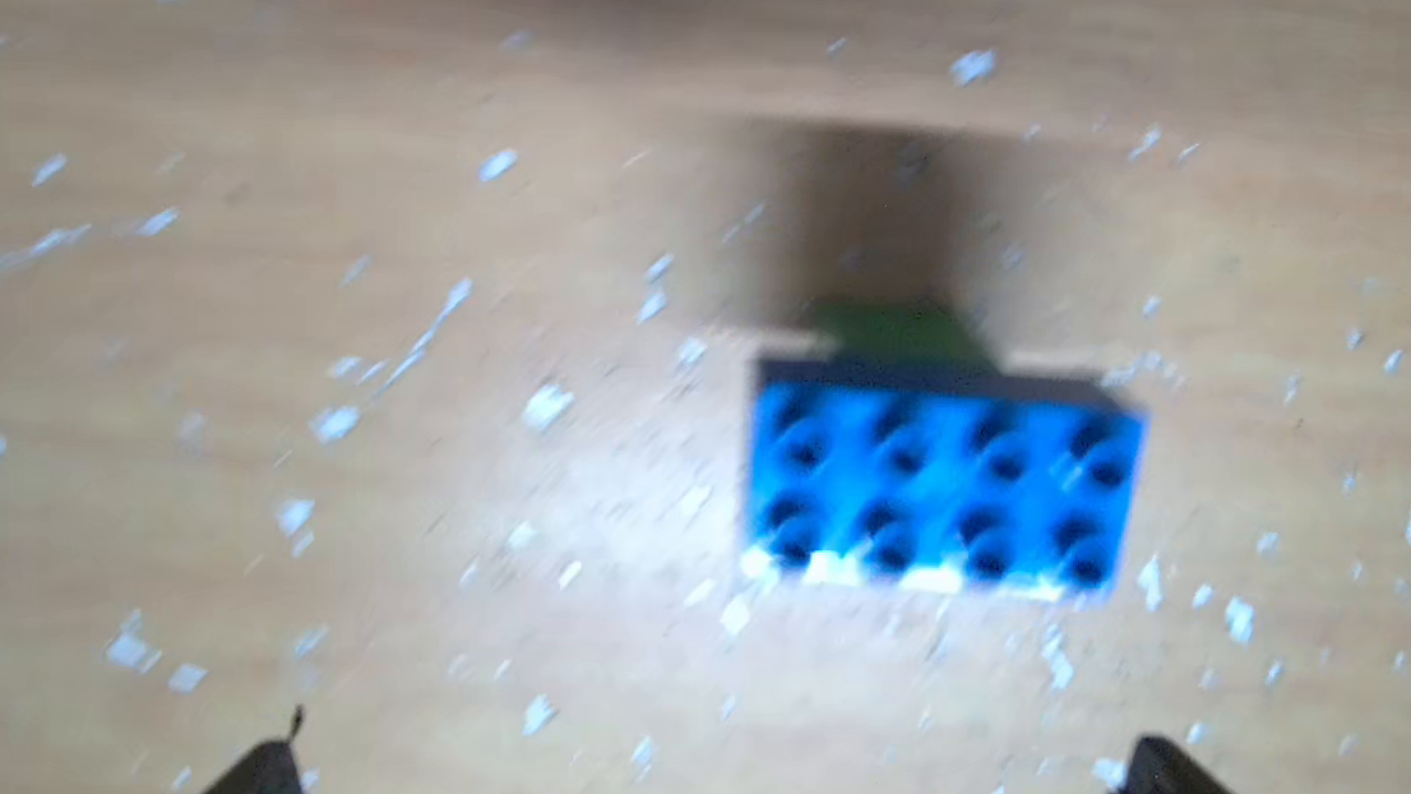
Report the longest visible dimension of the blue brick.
about 2.3 in
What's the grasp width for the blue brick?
about 1.3 in
